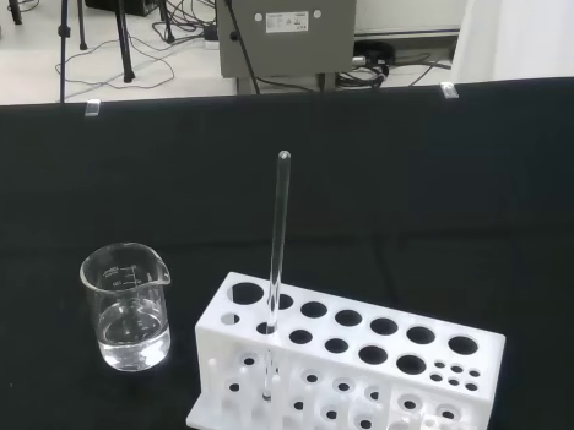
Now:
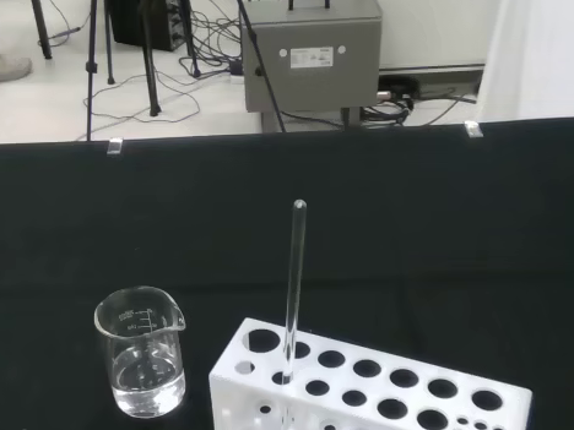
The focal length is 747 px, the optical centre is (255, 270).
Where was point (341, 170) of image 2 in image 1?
[319, 131]
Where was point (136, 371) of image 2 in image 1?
[122, 327]
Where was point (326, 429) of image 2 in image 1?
[309, 379]
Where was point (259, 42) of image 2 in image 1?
[234, 6]
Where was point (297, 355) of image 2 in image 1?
[281, 307]
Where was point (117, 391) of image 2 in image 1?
[103, 345]
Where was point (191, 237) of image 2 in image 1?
[172, 197]
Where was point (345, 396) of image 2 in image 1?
[327, 344]
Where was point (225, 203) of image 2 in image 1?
[204, 164]
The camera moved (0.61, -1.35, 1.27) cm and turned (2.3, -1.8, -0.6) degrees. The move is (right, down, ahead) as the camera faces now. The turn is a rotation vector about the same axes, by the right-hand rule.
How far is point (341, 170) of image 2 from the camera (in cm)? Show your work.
Match in image 1: (319, 131)
Lens distortion: small
With the camera's turn undone = (319, 131) rotated by (-2.3, 1.8, 0.6) degrees = (344, 162)
Disparity in y = 162 - 170 = -8 px, too small to triangulate
Estimated depth ~ 97.5 cm
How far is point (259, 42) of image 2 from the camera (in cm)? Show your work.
Match in image 1: (234, 6)
Lens distortion: small
With the camera's turn undone = (234, 6) rotated by (-2.3, 1.8, 0.6) degrees = (260, 39)
Disparity in y = 39 - 42 = -3 px, too small to triangulate
Estimated depth ~ 240.0 cm
